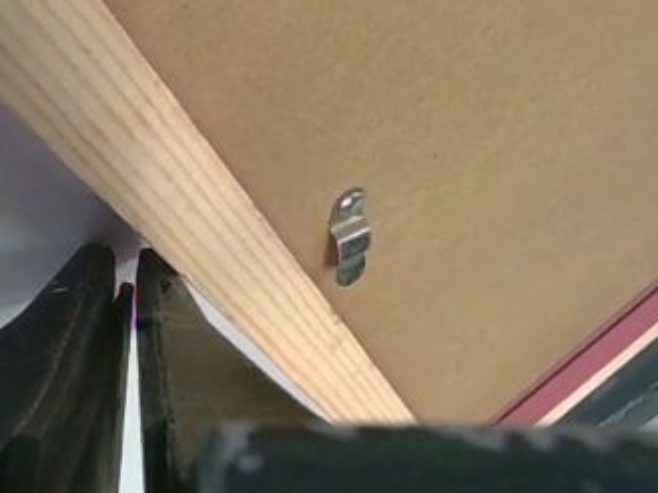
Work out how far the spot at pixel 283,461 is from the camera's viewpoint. Approx. 3.4 centimetres.
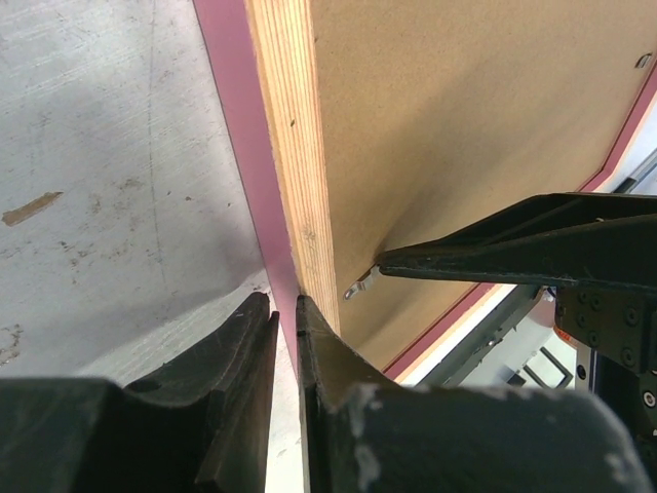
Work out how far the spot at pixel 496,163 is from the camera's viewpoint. Approx. 23.1 centimetres.
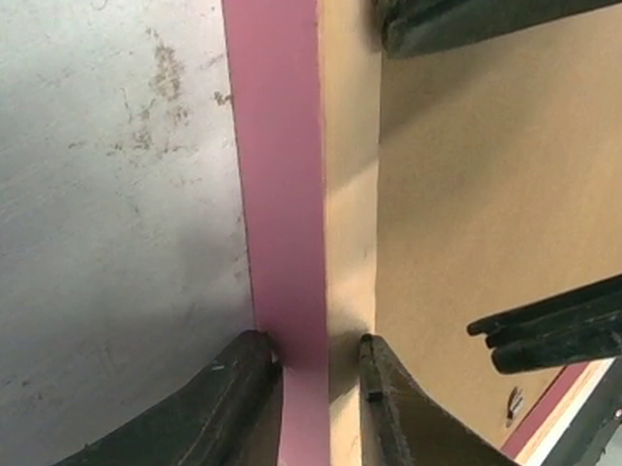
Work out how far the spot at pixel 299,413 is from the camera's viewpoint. Approx. 15.2 centimetres.
